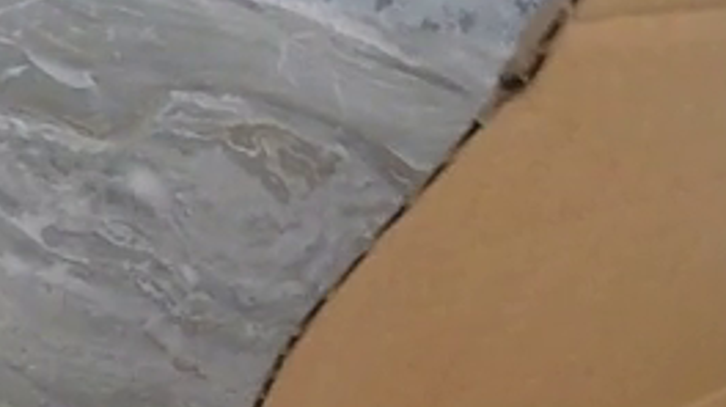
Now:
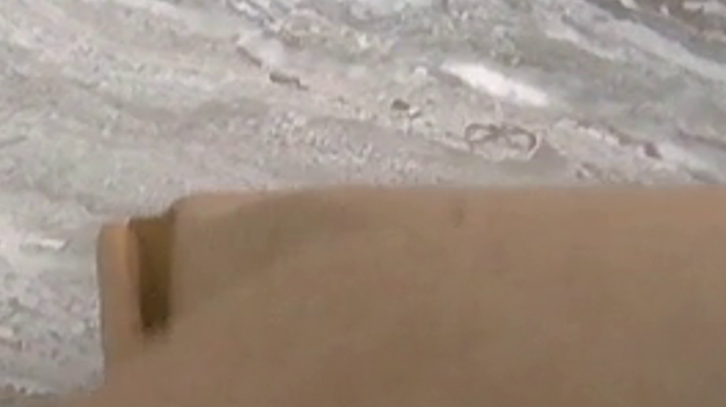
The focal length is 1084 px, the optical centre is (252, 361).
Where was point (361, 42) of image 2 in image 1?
[248, 330]
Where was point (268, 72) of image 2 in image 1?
[171, 359]
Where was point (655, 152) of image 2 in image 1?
out of view
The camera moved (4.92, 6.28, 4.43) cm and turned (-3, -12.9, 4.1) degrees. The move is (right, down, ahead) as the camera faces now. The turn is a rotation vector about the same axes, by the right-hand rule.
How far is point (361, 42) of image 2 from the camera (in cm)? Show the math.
Match in image 1: (248, 330)
Lens distortion: small
With the camera's turn undone = (248, 330) rotated by (3, 12.9, -4.1) degrees = (492, 263)
Parallax in y = 263 - 42 = 221 px
Pixels from centre = 263 - 361 = -98 px
Depth = (focal length * move down - pixels from centre * move ahead) / parallax = (1084 * 6.28 - (-98) * 4.43) / 221 = (6807.52 - (-434.14)) / 221 = 7241.66 / 221 = 32.8 cm
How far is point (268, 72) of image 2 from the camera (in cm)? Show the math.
Match in image 1: (171, 359)
Lens distortion: small
With the camera's turn undone = (171, 359) rotated by (3, 12.9, -4.1) degrees = (414, 299)
Parallax in y = 299 - 72 = 227 px
Pixels from centre = 299 - 361 = -62 px
Depth = (focal length * move down - pixels from centre * move ahead) / parallax = (1084 * 6.28 - (-62) * 4.43) / 227 = (6807.52 - (-274.66)) / 227 = 7082.18 / 227 = 31.2 cm
